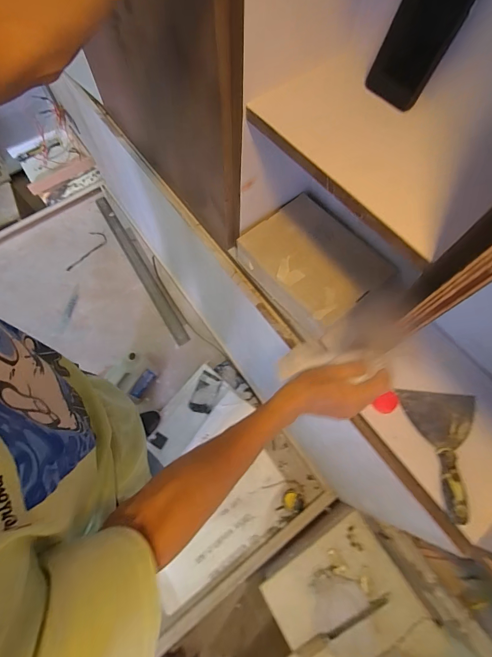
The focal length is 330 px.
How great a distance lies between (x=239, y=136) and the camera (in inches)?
19.18

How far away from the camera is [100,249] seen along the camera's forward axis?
1575 millimetres

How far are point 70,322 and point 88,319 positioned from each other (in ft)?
0.263

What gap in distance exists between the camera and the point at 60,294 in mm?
1490

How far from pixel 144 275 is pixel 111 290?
6.82 inches

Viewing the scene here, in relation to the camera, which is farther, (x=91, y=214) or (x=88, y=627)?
(x=91, y=214)

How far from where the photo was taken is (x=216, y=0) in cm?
34.2

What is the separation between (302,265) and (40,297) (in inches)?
53.50

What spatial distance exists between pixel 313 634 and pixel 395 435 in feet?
2.276

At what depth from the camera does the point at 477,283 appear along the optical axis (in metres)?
0.279

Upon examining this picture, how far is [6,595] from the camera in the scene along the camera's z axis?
0.581ft

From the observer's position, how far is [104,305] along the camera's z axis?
58.77 inches

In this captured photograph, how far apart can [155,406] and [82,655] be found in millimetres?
1169

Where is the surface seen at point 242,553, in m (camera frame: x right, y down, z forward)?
(-0.024, 0.743, 1.190)

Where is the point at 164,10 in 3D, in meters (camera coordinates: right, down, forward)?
(-0.118, -0.457, 0.413)

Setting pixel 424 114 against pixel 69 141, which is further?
pixel 69 141

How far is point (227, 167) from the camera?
55.4cm

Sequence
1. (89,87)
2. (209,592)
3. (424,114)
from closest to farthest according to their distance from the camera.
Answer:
(424,114)
(89,87)
(209,592)

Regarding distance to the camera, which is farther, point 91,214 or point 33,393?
point 91,214

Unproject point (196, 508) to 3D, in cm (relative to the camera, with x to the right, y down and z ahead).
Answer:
(-5.8, 19.3, 37.7)

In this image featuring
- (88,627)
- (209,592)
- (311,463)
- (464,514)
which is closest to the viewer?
(88,627)

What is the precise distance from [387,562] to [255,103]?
1.199m

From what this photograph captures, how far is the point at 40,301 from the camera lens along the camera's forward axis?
4.778 feet
